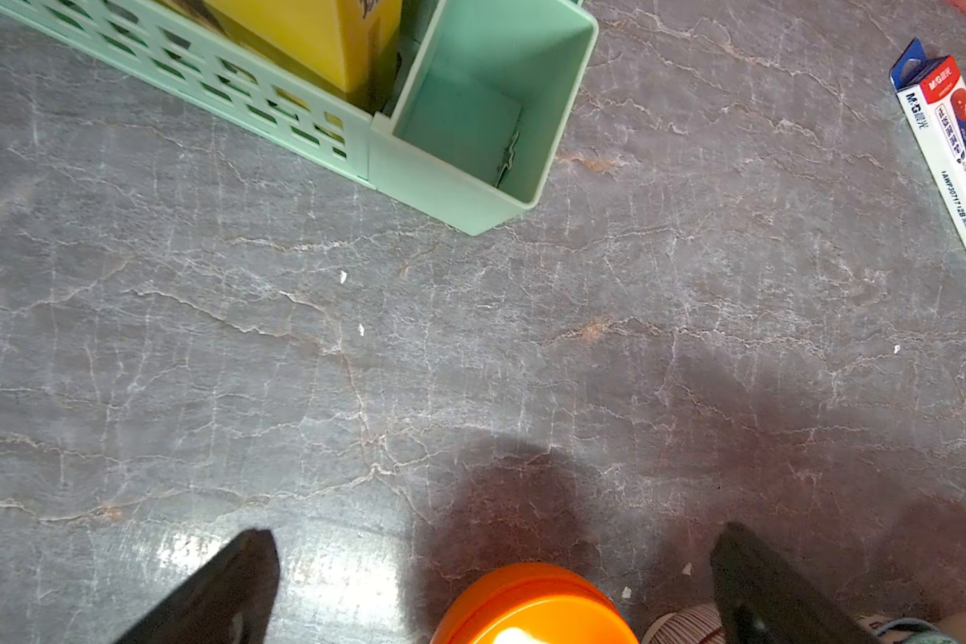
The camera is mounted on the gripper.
Q1. how far ahead along the gripper direction is the orange bowl at 530,634
A1. about 7.4 centimeters

Q2. Before grasping the orange bowl at 530,634, what lateral and vertical alignment move is needed?
A2. 2.0 centimeters to the right; 17.1 centimeters down

